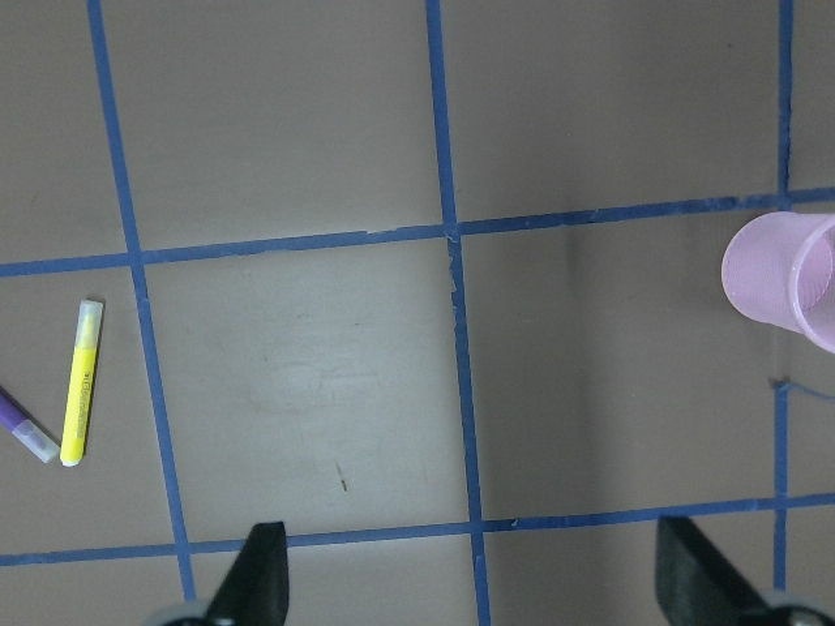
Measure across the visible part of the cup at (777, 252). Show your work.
Physical size ≈ 7.9 cm
Edge pixels: (777, 213), (777, 326)
Size in pixels = 326 − 213 = 113 px
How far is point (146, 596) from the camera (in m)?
0.507
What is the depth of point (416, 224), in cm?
44.9
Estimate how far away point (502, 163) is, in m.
0.440
